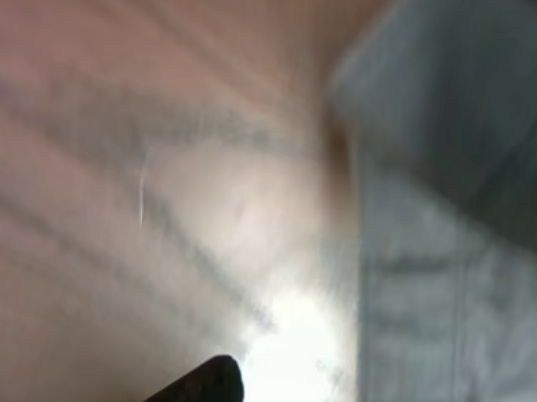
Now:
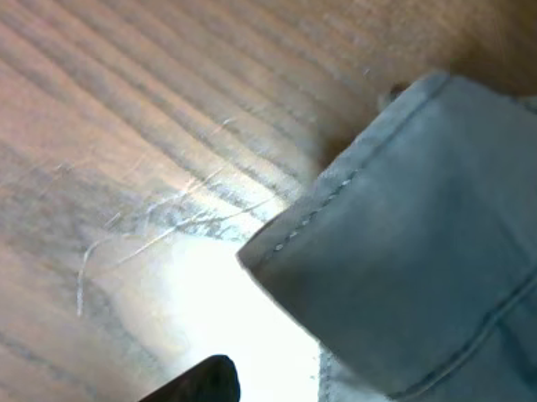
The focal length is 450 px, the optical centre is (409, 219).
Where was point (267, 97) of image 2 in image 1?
[303, 19]
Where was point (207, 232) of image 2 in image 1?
[254, 144]
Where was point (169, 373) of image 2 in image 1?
[221, 273]
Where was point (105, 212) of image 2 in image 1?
[161, 127]
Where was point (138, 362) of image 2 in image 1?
[194, 263]
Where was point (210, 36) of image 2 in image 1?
out of view
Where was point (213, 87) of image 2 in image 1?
[255, 11]
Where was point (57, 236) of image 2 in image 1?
[119, 150]
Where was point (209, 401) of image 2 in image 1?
on the gripper
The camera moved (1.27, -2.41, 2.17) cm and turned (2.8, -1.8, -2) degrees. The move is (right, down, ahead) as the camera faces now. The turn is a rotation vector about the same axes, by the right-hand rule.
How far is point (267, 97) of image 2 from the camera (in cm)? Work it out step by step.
Match in image 1: (303, 19)
Lens distortion: small
Without the rotation = (303, 19) rotated by (-2.8, 1.8, 2) degrees = (326, 43)
Disparity in x = 326 − 267 = 59 px
Pixels from centre = 326 − 409 = -83 px
Depth = (focal length × move right − pixels from centre × move ahead) / disparity = (450 × 1.27 − (-83) × 2.17) / 59 = (571.5 − (-180.11)) / 59 = 751.61 / 59 = 12.7 cm
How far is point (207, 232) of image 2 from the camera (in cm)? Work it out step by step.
Match in image 1: (254, 144)
Lens distortion: small
Without the rotation = (254, 144) rotated by (-2.8, 1.8, 2) degrees = (273, 162)
Disparity in y = 162 − 232 = -70 px
Pixels from centre = 162 − 219 = -57 px
Depth = (focal length × move down − pixels from centre × move ahead) / disparity = (450 × (-2.41) − (-57) × 2.17) / (-70) = (-1084.5 − (-123.69)) / (-70) = -960.81 / (-70) = 13.7 cm
